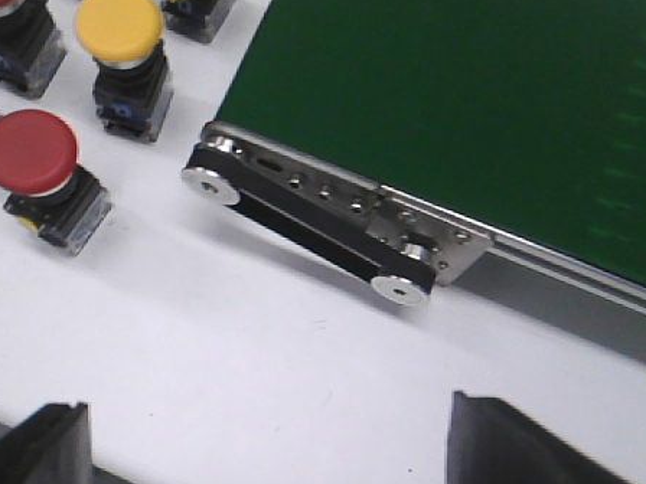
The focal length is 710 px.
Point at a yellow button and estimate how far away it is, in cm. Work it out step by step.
Pixel: (118, 22)
Endpoints: (75, 23), (162, 23)
Apparent size = 162 - 75 = 87 px
Physical size ≈ 3.7 cm
Depth = focal length * physical size / apparent size = 710 * 3.7 / 87 = 30.2 cm
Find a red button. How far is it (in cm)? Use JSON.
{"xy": [29, 147], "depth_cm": 28.9}
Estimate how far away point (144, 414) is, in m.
0.331
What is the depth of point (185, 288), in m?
0.350
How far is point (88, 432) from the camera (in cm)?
11.0
